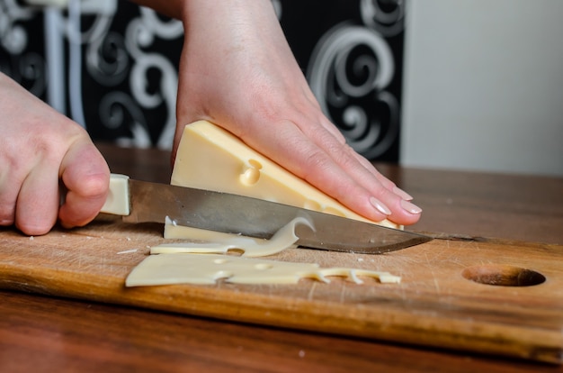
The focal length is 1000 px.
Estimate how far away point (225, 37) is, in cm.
69.0
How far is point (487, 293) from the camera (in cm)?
52.2
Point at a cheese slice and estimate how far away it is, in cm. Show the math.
Location: (236, 272)
Opposite edges: (130, 272), (397, 277)
Size in the image = √((397 - 130)² + (277 - 272)²) = 267 px
Real size ≈ 14.5 cm
Distance from the camera = focal length · real size / size in the image = 1000 · 14.5 / 267 = 54.3 cm
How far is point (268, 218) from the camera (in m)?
0.608
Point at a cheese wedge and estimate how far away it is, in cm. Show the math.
Location: (245, 173)
Opposite edges: (179, 146), (400, 227)
Size in the image = √((400 - 179)² + (227 - 146)²) = 235 px
Real size ≈ 14.8 cm
Distance from the camera = focal length · real size / size in the image = 1000 · 14.8 / 235 = 63.0 cm
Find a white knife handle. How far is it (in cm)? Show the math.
Location: (117, 195)
Opposite edges: (115, 214), (120, 174)
Size in the image = √((120 - 115)² + (214 - 174)²) = 40 px
Real size ≈ 2.6 cm
Distance from the camera = focal length · real size / size in the image = 1000 · 2.6 / 40 = 65.0 cm
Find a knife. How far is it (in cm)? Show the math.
Location: (249, 217)
Opposite edges: (109, 193), (430, 239)
Size in the image = √((430 - 109)² + (239 - 193)²) = 324 px
Real size ≈ 19.9 cm
Distance from the camera = focal length · real size / size in the image = 1000 · 19.9 / 324 = 61.4 cm
